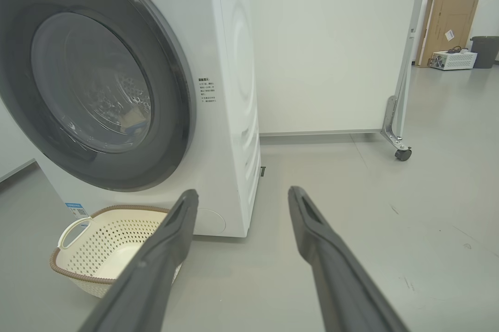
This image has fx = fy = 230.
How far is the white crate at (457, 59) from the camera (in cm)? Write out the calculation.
Real size ≈ 49.3 cm
Edges: (430, 61), (475, 59)
Apparent size = √((475 - 430)² + (61 - 59)²) = 45 px
Distance = focal length · real size / apparent size = 230 · 49.3 / 45 = 252.0 cm
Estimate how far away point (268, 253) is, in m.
0.637
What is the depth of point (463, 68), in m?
2.379
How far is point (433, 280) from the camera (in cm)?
52.6
